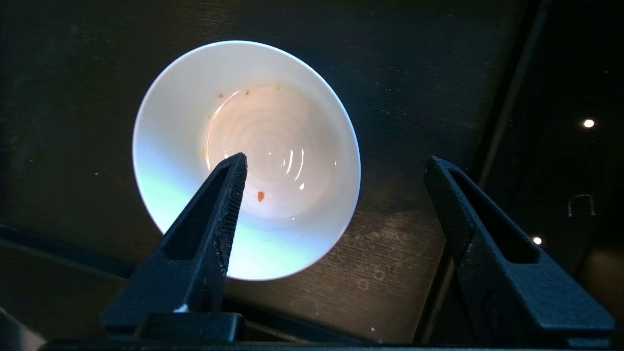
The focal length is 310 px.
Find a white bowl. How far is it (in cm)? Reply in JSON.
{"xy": [237, 99], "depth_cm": 19.6}
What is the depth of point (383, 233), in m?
0.20
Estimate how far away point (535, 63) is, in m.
0.17
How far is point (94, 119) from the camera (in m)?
0.23
